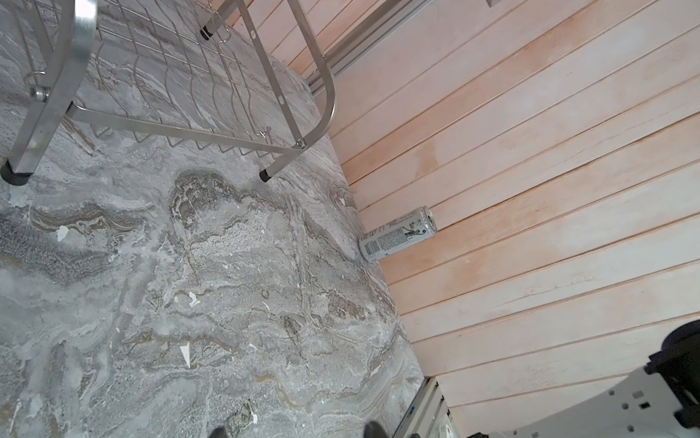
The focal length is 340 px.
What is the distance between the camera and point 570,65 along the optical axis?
72.5 centimetres

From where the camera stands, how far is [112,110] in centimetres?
30.8

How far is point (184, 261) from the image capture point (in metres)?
0.307

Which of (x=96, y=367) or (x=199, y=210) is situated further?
(x=199, y=210)

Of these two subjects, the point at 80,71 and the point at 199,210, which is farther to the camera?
the point at 199,210

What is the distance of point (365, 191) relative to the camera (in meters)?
0.860

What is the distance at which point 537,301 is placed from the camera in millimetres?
732

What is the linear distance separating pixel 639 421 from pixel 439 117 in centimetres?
60.0

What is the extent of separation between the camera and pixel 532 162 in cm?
74.2

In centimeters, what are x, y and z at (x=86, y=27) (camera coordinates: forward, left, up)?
(16.2, 13.5, 9.2)

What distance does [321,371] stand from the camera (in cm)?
42.4

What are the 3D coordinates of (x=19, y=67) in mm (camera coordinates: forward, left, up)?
(246, 268, 116)

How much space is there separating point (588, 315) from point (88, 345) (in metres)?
0.804

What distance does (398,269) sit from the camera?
0.827 m

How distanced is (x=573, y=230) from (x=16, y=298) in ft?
2.704

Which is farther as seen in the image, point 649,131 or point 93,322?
point 649,131

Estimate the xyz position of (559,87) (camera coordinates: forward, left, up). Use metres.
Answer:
(0.731, -0.385, 0.225)

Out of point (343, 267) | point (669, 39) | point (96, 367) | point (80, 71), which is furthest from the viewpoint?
point (669, 39)

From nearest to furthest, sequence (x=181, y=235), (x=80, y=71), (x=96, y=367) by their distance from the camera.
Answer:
1. (x=80, y=71)
2. (x=96, y=367)
3. (x=181, y=235)

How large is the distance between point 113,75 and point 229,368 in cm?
30.5

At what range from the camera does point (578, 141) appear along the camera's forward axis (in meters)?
0.718

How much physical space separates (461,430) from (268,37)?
901 mm

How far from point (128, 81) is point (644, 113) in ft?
2.660
